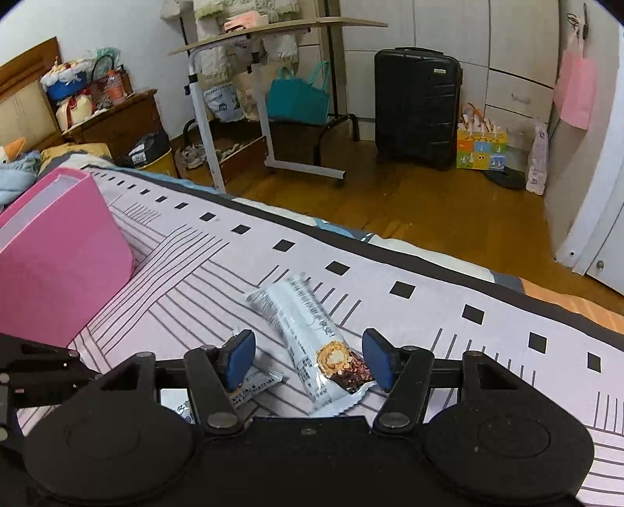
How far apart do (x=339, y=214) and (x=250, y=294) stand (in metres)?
0.827

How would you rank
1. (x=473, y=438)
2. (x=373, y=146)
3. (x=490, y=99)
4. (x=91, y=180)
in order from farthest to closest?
(x=373, y=146), (x=490, y=99), (x=91, y=180), (x=473, y=438)

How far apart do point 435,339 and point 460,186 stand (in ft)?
3.744

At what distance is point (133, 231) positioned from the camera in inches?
12.22

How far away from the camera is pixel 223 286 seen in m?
0.229

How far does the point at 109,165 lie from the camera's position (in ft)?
2.094

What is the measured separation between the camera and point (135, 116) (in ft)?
3.264

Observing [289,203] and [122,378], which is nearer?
[122,378]

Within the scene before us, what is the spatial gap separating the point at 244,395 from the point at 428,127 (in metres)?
1.253

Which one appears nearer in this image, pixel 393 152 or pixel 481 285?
pixel 481 285

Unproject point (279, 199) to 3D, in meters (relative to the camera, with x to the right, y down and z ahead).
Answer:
(-0.110, -0.273, 1.092)

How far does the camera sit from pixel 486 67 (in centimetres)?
87.1

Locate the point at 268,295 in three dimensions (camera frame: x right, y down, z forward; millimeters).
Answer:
(-25, 16, 188)

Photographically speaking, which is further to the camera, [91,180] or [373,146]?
[373,146]

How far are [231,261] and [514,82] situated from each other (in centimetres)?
143.1

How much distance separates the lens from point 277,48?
120.7cm

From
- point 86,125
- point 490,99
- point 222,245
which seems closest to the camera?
point 222,245

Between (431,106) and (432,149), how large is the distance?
0.203m

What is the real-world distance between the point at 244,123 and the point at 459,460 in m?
1.775

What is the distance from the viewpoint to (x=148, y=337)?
199 millimetres

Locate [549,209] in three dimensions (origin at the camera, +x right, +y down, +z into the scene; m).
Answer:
(1.008, -0.255, 0.881)

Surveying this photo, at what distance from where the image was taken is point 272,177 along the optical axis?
121.0 cm

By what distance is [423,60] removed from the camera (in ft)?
2.769
